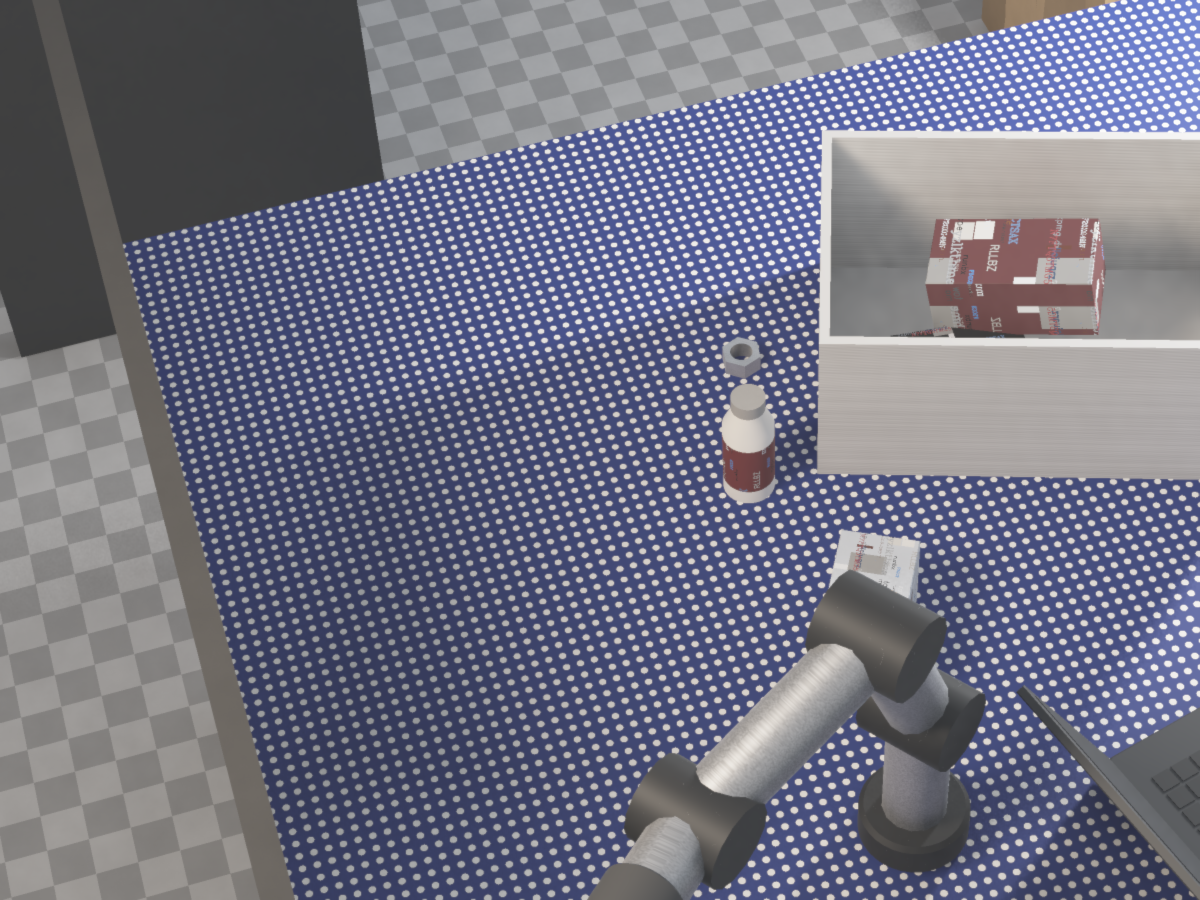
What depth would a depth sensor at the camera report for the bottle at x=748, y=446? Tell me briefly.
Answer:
2.33 m, roughly.
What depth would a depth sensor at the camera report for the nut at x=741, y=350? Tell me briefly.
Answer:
2.50 m, roughly.
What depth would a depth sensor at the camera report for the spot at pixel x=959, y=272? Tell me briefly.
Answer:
2.37 m, roughly.
